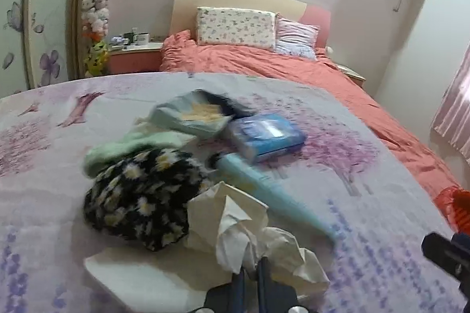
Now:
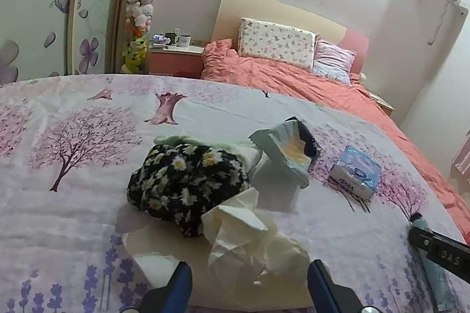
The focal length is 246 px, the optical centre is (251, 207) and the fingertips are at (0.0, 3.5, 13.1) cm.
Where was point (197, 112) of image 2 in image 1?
[108, 106]
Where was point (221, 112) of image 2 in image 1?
[132, 102]
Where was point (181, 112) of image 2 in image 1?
[92, 110]
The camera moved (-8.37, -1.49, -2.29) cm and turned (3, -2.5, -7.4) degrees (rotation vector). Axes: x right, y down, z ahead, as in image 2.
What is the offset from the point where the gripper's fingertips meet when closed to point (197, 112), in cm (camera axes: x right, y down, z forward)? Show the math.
Match in image 1: (108, 106)
Lens distortion: too large to triangulate
Depth: about 28.6 cm
Right of the camera: about -6.7 cm
Down from the camera: about -12.0 cm
Offset = (right, down, depth) - fingertips = (-6.7, -12.0, 28.6) - (0.0, 3.5, 13.1) = (-6.7, -15.5, 15.5) cm
Is that point where the fingertips would close? no
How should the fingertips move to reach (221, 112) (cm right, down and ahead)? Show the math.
Match in image 1: (132, 102)
Lens distortion: too large to triangulate
Depth: about 30.0 cm
Right of the camera: about -3.8 cm
Down from the camera: about -12.3 cm
Offset = (right, down, depth) - fingertips = (-3.8, -12.3, 30.0) - (0.0, 3.5, 13.1) = (-3.8, -15.8, 16.9) cm
Is that point where the fingertips would close? no
